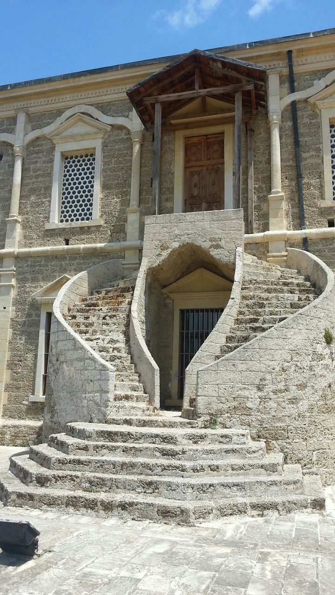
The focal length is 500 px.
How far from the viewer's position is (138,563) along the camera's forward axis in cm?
385

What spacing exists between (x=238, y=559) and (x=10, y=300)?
32.3 feet

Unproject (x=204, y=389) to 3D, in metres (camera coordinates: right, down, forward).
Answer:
(0.52, 1.28, 6.88)

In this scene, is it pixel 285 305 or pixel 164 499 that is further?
pixel 285 305

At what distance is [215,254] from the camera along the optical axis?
9.45 metres

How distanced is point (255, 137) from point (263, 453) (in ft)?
26.1

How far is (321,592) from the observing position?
3.40m

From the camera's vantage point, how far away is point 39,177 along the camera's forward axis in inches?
521

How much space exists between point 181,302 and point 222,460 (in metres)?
5.71

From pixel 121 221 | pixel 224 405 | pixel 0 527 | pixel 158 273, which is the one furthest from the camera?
pixel 121 221

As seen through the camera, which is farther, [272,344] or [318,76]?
[318,76]

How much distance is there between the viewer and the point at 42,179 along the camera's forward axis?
43.3 ft

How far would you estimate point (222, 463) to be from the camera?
5641 millimetres

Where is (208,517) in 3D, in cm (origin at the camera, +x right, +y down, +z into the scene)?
(41, 218, 495)

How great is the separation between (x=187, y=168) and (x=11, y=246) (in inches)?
194

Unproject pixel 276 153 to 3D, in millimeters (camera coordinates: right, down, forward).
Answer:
(2458, -3254, 11211)

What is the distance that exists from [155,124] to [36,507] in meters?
8.38

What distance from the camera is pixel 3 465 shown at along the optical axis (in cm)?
803

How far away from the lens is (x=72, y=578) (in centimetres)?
359

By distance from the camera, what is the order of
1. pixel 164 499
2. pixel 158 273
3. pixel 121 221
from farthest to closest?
pixel 121 221 → pixel 158 273 → pixel 164 499

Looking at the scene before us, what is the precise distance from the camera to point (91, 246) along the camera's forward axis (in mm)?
12117

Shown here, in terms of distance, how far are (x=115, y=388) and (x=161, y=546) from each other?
141 inches

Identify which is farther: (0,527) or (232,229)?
(232,229)
